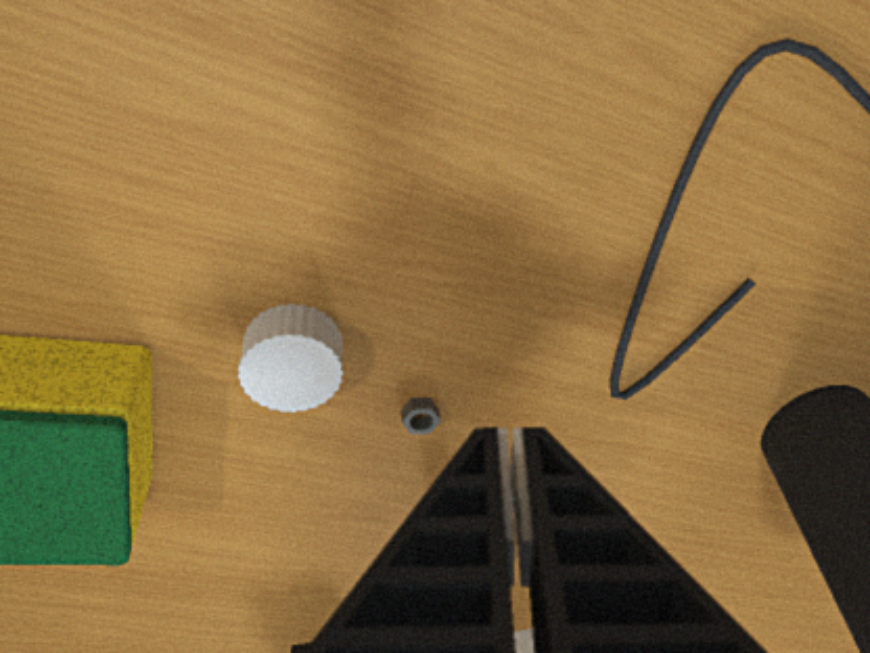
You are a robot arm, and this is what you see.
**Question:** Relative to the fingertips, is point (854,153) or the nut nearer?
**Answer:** the nut

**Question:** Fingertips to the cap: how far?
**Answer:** ~4.5 in

